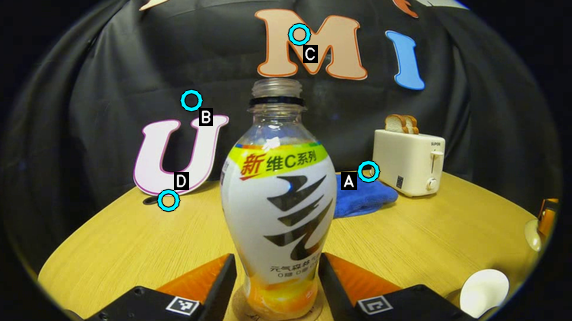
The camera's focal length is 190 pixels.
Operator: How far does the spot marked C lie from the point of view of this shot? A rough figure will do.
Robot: Approximately 53 centimetres
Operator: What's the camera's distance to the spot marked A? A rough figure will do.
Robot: Approximately 65 centimetres
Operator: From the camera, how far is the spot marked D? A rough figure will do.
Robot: Approximately 40 centimetres
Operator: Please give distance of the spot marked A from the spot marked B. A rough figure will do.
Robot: Approximately 68 centimetres
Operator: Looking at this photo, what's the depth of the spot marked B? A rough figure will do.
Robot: Approximately 54 centimetres
